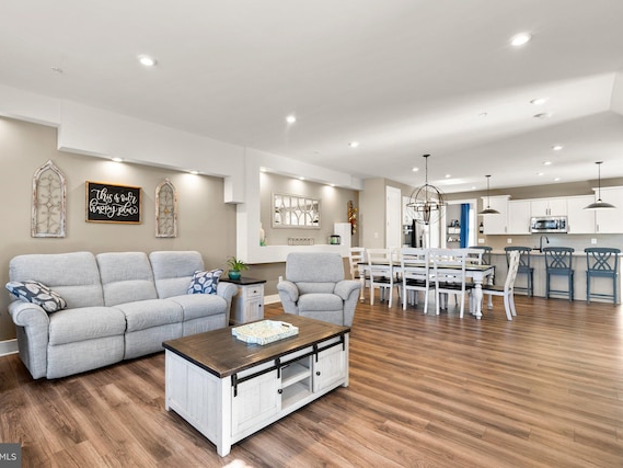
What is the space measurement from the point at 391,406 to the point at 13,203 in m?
4.14

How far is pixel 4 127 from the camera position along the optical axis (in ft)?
10.8

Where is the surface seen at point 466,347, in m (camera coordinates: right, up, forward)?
(1.69, -1.25, 3.71)

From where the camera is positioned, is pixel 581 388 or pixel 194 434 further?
pixel 581 388

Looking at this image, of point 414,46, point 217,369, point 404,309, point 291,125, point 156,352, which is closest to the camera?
point 217,369

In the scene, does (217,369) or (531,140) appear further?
(531,140)

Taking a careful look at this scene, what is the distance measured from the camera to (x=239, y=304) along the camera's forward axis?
4.54 meters

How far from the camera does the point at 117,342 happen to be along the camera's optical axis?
305cm

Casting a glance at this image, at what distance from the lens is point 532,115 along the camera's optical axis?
4.13 m

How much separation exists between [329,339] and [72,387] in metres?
2.15

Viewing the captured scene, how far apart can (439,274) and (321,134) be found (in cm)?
291

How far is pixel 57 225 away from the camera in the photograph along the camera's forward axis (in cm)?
364

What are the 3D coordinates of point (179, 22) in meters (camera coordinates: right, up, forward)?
(-0.93, 1.48, 2.27)

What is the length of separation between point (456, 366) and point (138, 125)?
177 inches

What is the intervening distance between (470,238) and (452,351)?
7668 mm

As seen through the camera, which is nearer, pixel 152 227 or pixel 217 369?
pixel 217 369

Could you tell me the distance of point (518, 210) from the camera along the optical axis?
899cm

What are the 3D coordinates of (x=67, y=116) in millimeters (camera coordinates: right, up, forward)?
(-2671, 1280, 3488)

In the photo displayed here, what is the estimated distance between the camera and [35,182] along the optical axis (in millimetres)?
3480

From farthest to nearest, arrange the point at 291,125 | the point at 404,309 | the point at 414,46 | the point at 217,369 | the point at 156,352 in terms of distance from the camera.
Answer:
the point at 404,309 > the point at 291,125 > the point at 156,352 > the point at 414,46 > the point at 217,369

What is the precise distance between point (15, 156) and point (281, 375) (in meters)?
3.59

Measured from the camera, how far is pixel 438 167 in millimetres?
6979

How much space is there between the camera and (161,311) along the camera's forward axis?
3.35 meters
